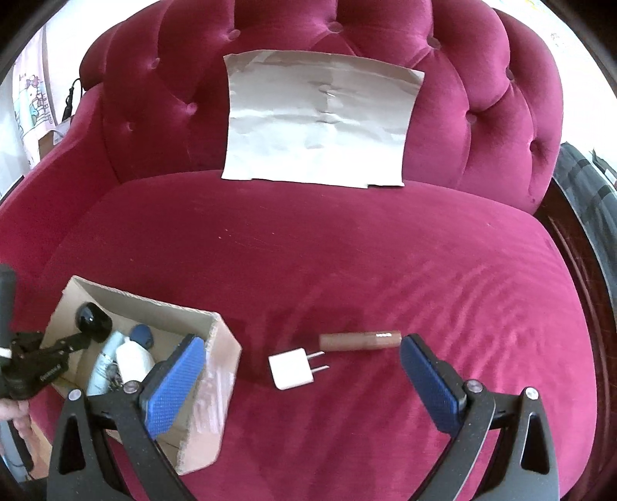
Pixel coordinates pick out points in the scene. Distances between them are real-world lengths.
**Measure how far the spot at (424, 117) and the spot at (159, 192) are from each other.**
approx. 50.0 cm

**In terms of distance to the camera, which is greater: the spot at (218, 153) or the spot at (152, 365)?**
the spot at (218, 153)

**Camera distance of the spot at (450, 124)?**
approx. 30.2 cm

